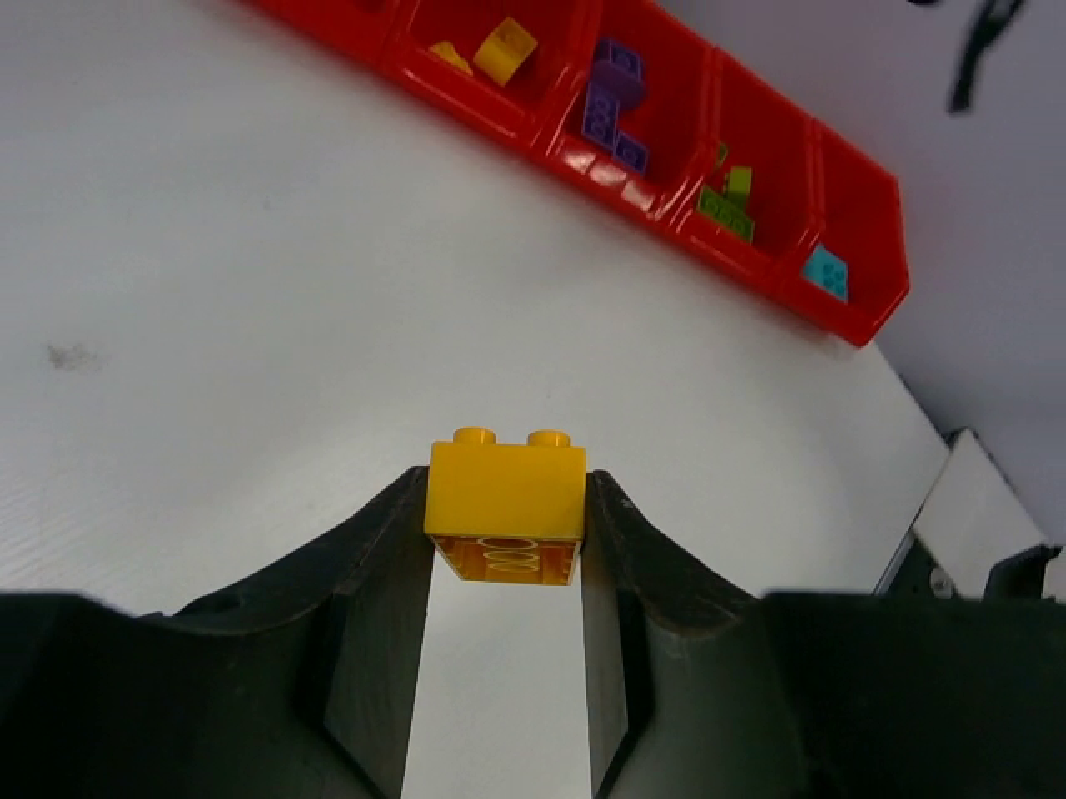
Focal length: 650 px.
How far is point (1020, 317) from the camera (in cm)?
61.6
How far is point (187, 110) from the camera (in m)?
0.383
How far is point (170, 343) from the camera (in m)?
0.334
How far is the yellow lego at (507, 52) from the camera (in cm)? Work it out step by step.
Actual span ≈ 3.2 cm
Endpoints: (488, 36), (520, 64)
Apparent span = √((520 - 488)² + (64 - 36)²) = 43 px
Distance = focal length · actual span / apparent span = 650 · 3.2 / 43 = 48.4 cm
